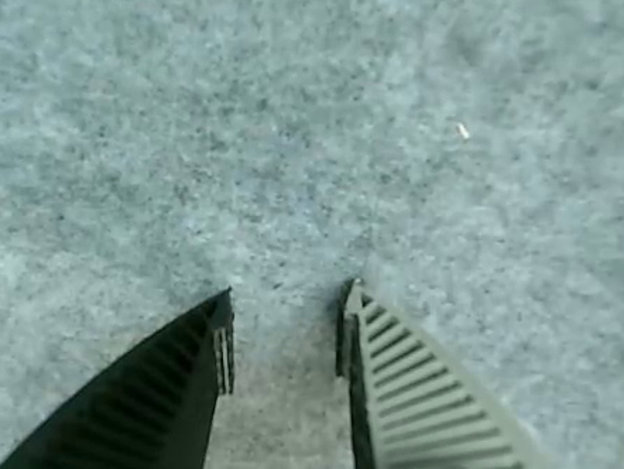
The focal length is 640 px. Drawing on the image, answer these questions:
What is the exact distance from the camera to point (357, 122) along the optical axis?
0.104 m

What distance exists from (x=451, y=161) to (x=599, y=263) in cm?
3.5

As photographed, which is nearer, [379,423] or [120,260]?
[379,423]

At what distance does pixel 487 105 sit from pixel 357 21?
25 millimetres

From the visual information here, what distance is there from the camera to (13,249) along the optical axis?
0.374 feet

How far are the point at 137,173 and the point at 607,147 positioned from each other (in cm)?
7.8

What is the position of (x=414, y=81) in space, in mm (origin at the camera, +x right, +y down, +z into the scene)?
(16, -24, 101)

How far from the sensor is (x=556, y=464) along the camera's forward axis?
0.478 ft

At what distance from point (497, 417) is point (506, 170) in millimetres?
42

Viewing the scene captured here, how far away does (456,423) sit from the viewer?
8.8 cm

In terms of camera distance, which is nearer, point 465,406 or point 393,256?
point 465,406

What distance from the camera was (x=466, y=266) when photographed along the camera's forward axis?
11.9 cm

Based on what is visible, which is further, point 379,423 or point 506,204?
point 506,204

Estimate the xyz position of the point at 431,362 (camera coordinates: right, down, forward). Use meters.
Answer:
(0.018, 0.019, 0.100)

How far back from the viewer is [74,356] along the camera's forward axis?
12.7 cm

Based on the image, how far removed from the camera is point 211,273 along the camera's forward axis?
0.118m

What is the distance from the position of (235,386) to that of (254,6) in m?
0.076

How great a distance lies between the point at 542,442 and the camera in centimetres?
14.3

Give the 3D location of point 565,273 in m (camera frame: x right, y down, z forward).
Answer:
(0.046, 0.007, 0.121)

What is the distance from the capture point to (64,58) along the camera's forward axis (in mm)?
97

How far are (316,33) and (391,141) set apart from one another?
22mm
